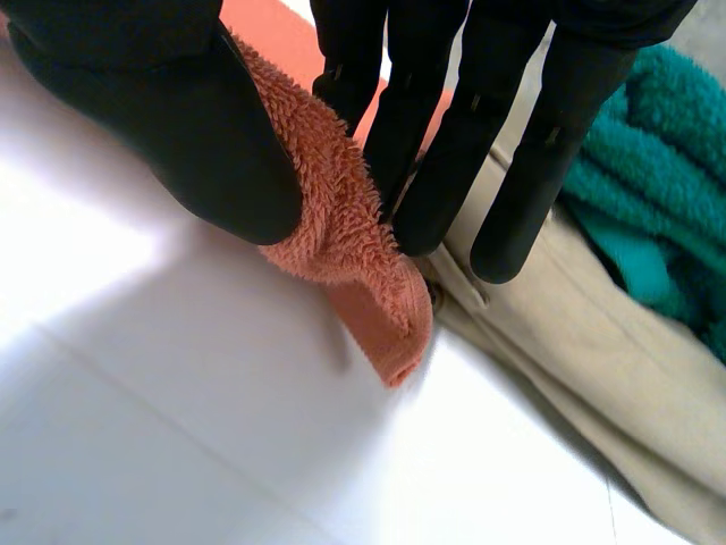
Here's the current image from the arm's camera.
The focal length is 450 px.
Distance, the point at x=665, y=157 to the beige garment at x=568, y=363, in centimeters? 8.5 centimeters or so.
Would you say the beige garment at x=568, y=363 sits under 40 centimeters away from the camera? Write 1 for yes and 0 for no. 1
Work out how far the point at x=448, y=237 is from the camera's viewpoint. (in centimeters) Roughly 16.5 centimeters.
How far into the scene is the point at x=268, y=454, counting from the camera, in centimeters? It's about 11.9 centimeters away.
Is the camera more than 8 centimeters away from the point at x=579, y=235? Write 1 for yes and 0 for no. 1
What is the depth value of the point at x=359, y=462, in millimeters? It's 131 millimeters away.
